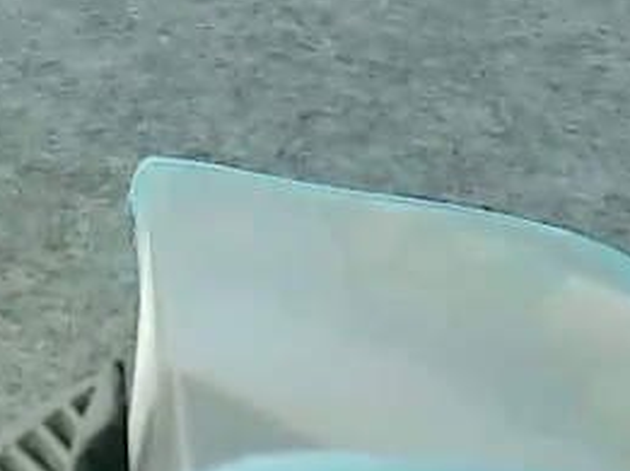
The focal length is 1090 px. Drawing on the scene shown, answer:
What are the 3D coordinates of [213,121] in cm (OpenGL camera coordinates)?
(-3.1, 3.5, -33.1)

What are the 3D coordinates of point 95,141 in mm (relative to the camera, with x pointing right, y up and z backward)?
(-65, 28, -319)

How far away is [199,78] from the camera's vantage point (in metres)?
0.346

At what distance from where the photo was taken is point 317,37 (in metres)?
0.370

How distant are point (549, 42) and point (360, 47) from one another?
0.223ft

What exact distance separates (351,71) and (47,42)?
0.100 metres

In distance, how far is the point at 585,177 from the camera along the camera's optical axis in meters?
0.335

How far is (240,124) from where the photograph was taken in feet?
1.088

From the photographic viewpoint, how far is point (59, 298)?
0.274 metres

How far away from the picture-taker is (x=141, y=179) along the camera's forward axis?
288 mm

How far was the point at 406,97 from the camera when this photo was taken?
1.153 ft

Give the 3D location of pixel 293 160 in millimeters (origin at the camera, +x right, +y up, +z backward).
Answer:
(-6, 22, -323)

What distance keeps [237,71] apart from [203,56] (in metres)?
0.013

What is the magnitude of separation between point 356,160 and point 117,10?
106 millimetres

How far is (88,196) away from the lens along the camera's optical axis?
0.989 ft

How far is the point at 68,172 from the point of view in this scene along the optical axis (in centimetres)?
30.8
